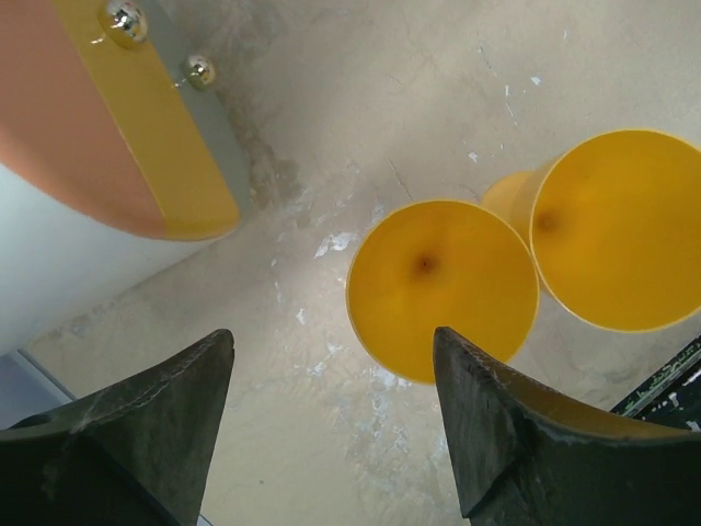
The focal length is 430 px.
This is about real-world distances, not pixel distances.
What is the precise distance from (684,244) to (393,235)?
0.436 ft

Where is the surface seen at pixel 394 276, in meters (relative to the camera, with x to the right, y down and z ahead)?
(0.024, 0.006, 0.267)

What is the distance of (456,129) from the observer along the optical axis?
0.332m

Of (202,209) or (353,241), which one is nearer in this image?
(202,209)

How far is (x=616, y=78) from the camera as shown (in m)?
0.313

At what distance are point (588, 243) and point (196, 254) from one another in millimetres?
302

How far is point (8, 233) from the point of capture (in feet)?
0.491

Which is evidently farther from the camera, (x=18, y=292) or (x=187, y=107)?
(x=187, y=107)

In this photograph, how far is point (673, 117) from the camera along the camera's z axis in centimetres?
31.2

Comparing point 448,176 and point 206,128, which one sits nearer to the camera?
point 206,128

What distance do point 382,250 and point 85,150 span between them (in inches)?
5.36

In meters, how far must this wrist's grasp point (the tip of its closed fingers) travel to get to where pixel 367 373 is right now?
0.231

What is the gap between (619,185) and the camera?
0.695 ft

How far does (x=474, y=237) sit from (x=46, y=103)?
19.2 cm

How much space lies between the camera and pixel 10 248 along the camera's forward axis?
15.5 cm

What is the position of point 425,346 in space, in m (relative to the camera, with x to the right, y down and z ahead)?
(0.036, 0.042, 0.221)

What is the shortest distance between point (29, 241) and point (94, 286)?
0.055 meters

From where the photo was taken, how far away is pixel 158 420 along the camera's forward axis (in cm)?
9.0

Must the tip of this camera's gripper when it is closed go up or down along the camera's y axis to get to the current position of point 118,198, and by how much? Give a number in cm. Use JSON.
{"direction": "up", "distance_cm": 5.2}

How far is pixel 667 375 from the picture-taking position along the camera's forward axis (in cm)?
33.8

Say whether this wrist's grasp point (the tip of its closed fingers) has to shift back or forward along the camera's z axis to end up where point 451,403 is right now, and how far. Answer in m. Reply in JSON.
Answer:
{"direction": "back", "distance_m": 0.025}

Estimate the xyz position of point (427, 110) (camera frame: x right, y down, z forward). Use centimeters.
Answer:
(5.6, -12.2, 33.2)

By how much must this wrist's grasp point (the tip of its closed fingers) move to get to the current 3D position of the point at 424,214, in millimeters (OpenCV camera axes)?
(41, -50, 56)

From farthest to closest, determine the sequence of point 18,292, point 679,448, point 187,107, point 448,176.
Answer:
1. point 448,176
2. point 187,107
3. point 18,292
4. point 679,448

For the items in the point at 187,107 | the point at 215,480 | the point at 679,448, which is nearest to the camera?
the point at 679,448

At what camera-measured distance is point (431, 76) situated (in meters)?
0.329

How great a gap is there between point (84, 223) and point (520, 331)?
0.183 meters
